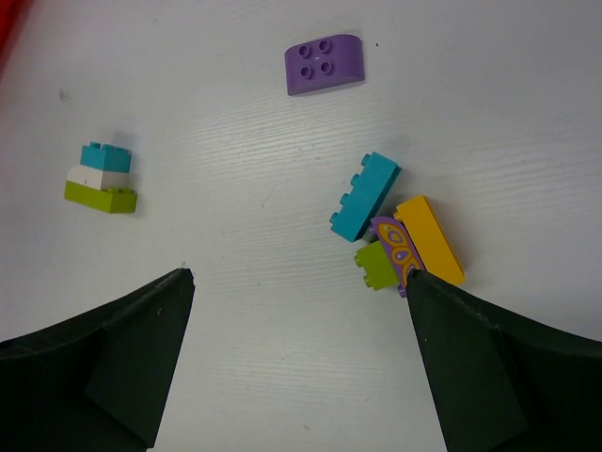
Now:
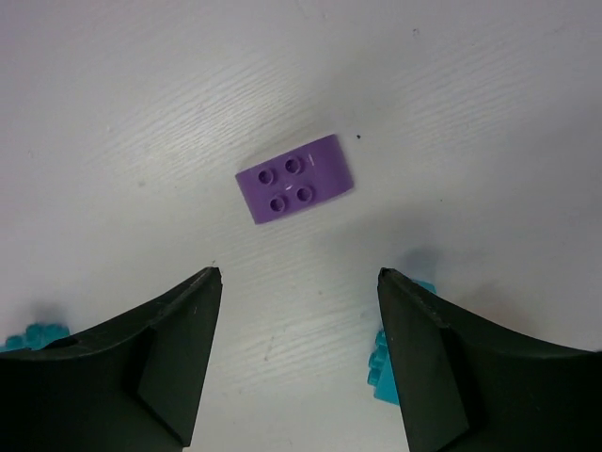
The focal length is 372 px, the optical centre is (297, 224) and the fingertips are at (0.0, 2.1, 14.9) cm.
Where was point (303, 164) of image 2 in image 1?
[332, 46]
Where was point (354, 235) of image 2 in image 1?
[353, 117]
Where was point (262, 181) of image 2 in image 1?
[301, 53]
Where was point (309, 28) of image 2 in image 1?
out of view
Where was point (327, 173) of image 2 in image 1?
[347, 60]
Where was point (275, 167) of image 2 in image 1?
[312, 44]
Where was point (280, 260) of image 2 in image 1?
[297, 126]
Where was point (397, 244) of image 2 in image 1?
[382, 131]
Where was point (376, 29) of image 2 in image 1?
out of view
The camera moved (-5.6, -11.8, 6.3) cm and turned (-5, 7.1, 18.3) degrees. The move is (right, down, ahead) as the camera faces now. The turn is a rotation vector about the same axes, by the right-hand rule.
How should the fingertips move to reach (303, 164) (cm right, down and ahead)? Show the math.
In image 1: (332, 46)
Lens distortion: small
With the camera's turn undone = (332, 46) rotated by (5, -7.1, -18.3) degrees = (221, 9)
Disparity in y = 9 - 164 = -155 px
Pixels from centre = 9 - 224 = -215 px
Depth = (focal length × move down - pixels from centre × move ahead) / disparity = (372 × (-11.8) - (-215) × 6.3) / (-155) = (-4389.6 - (-1354.5)) / (-155) = -3035.1 / (-155) = 19.6 cm
Right of the camera = (x - centre x) × depth / focal length = (303 - 297) × 19.6 / 372 = 0.3 cm
Down from the camera = (y - centre y) × depth / focal length = (164 - 224) × 19.6 / 372 = -3.2 cm
From the fingertips = (right, down, depth) - fingertips = (0.3, -3.2, 19.6) - (0.0, 2.1, 14.9) = (0.3, -5.3, 4.7) cm
Between the fingers? no
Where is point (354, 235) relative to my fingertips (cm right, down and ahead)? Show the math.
In image 1: (353, 117)
Lens distortion: small
With the camera's turn undone = (353, 117) rotated by (5, -7.1, -18.3) degrees = (266, 77)
Disparity in y = 77 - 235 = -158 px
Pixels from centre = 77 - 224 = -147 px
Depth = (focal length × move down - pixels from centre × move ahead) / disparity = (372 × (-11.8) - (-147) × 6.3) / (-158) = (-4389.6 - (-926.1)) / (-158) = -3463.5 / (-158) = 21.9 cm
Right of the camera = (x - centre x) × depth / focal length = (354 - 297) × 21.9 / 372 = 3.4 cm
Down from the camera = (y - centre y) × depth / focal length = (235 - 224) × 21.9 / 372 = 0.6 cm
From the fingertips = (right, down, depth) - fingertips = (3.4, 0.6, 21.9) - (0.0, 2.1, 14.9) = (3.4, -1.5, 7.0) cm
Between the fingers? no
